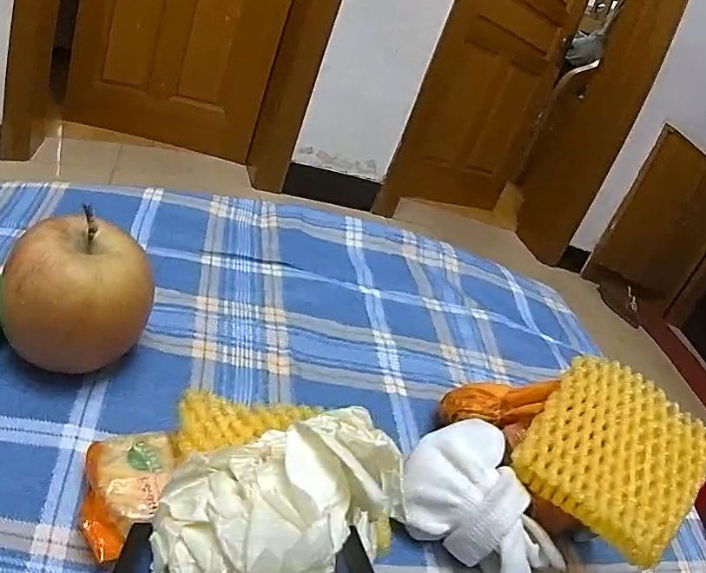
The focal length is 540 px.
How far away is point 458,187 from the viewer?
2461mm

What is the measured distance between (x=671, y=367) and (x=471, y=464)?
2.393 metres

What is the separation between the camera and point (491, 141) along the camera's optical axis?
240.5cm

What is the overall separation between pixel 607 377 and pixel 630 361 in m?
1.995

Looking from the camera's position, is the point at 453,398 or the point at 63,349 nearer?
the point at 63,349

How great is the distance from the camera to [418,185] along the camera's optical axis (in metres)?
2.337

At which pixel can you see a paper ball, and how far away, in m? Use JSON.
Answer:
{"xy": [259, 550], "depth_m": 0.086}

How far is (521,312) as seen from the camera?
0.424m

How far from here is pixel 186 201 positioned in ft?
1.199

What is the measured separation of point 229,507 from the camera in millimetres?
91

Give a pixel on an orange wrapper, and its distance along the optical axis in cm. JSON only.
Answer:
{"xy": [122, 490], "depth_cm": 15.1}

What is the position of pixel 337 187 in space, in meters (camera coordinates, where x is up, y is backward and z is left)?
(0.360, -1.931, 0.048)

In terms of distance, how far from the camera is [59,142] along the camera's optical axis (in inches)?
67.31

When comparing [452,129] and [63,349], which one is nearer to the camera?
[63,349]

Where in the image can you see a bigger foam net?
(616, 457)

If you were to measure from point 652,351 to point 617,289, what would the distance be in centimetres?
37.9

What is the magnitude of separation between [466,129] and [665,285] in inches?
55.73

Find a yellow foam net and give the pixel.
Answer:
(221, 418)

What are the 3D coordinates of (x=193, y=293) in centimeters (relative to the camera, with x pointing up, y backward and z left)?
(-0.2, -28.4, 8.7)

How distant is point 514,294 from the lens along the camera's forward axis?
441 mm

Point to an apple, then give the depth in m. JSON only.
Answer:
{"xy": [75, 291], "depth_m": 0.181}

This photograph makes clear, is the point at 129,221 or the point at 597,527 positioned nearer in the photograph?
the point at 597,527

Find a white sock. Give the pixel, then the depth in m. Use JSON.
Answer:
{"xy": [476, 503], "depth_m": 0.188}
